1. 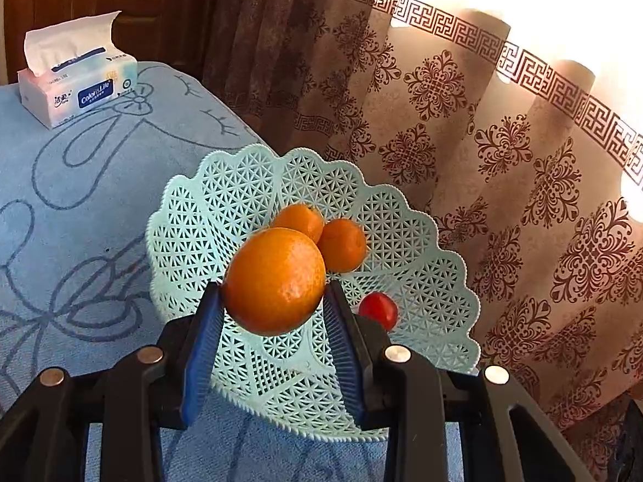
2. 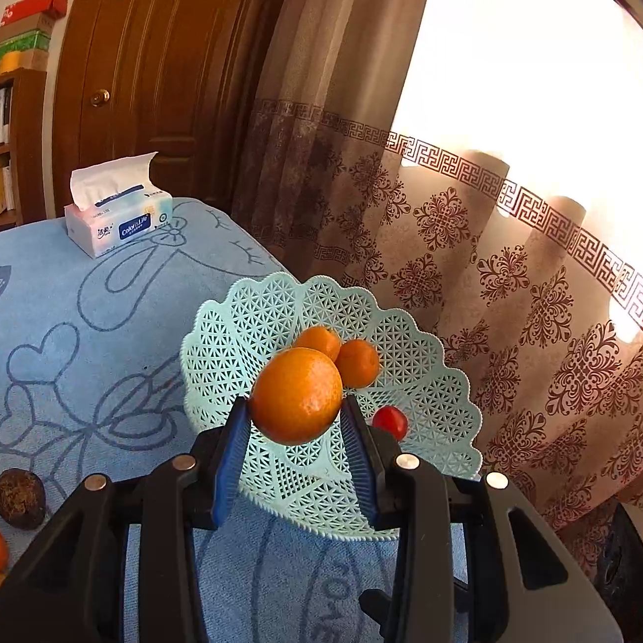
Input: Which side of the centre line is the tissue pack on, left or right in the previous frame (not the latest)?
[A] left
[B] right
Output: [A] left
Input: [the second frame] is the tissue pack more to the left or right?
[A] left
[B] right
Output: [A] left
